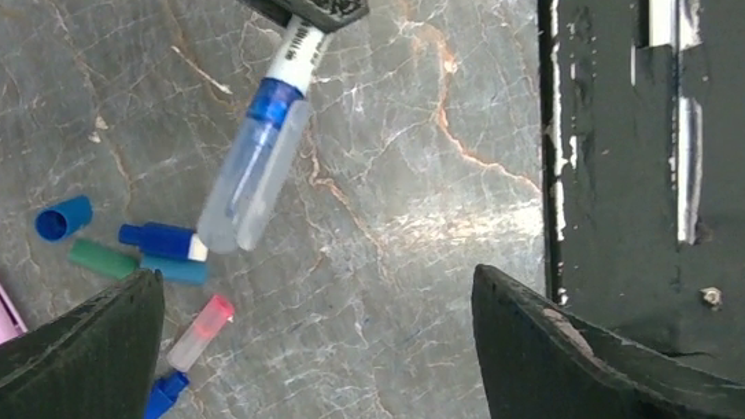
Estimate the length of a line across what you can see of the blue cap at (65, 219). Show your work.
Actual size: about 2.7 cm
Edges: (36, 231), (91, 209)
Apparent size = sqrt((91 - 36)^2 + (231 - 209)^2) = 59 px
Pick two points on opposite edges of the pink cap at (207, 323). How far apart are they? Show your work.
Actual size: about 4.3 cm
Edges: (172, 366), (227, 301)
Apparent size = sqrt((227 - 172)^2 + (366 - 301)^2) = 85 px
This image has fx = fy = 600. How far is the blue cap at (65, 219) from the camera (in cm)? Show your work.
Distance from the camera = focal length * actual size / apparent size = 600 * 2.7 / 59 = 27.5 cm
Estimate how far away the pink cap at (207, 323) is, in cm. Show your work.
Distance from the camera = focal length * actual size / apparent size = 600 * 4.3 / 85 = 30.4 cm
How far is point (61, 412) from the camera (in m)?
0.089
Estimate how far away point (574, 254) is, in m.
0.297
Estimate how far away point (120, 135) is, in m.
0.277
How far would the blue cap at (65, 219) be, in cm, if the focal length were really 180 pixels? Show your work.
Distance from the camera = focal length * actual size / apparent size = 180 * 2.7 / 59 = 8.2 cm
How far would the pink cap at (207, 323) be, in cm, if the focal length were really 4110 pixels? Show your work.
Distance from the camera = focal length * actual size / apparent size = 4110 * 4.3 / 85 = 207.9 cm
